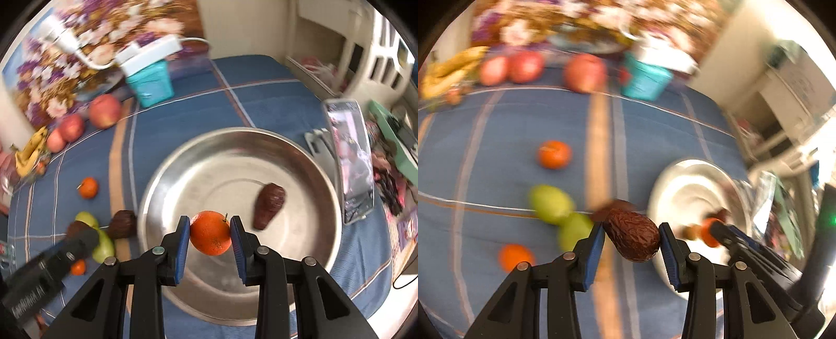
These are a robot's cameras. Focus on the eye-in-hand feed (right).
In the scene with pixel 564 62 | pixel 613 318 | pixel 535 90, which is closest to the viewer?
pixel 613 318

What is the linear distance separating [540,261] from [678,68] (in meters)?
0.389

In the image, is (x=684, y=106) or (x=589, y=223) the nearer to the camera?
(x=589, y=223)

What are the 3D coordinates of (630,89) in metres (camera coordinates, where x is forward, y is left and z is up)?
(0.285, -0.001, 0.189)

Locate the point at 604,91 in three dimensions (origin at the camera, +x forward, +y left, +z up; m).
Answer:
(0.283, 0.050, 0.185)

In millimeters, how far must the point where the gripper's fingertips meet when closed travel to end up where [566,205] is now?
74

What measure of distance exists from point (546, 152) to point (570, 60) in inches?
7.36

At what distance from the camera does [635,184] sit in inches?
9.12

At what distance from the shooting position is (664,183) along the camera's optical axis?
214mm

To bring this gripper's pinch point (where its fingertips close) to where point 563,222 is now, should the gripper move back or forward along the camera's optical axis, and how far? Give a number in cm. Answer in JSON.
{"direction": "forward", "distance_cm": 2.8}

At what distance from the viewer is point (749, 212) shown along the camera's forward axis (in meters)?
0.276

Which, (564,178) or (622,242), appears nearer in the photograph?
(622,242)

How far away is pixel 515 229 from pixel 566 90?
25.2 cm

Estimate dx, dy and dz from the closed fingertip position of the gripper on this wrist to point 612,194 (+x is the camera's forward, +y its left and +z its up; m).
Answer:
(0.085, 0.022, 0.020)

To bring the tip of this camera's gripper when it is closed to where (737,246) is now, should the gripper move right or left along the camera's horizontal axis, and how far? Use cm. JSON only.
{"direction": "right", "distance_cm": 9.2}

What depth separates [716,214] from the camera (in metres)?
0.251

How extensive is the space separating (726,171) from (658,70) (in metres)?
0.275

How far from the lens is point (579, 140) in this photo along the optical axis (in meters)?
0.221

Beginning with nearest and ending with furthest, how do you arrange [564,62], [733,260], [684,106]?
[733,260], [564,62], [684,106]

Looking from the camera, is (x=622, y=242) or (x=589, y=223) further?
(x=589, y=223)

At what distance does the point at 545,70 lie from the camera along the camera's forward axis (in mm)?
255

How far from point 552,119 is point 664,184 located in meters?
0.195

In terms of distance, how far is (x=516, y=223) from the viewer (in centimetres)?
15.6

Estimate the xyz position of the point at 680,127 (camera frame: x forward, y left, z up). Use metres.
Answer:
(0.322, -0.110, 0.122)

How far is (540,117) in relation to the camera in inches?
8.31

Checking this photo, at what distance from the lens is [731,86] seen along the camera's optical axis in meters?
0.405

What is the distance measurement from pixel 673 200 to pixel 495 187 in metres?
0.261
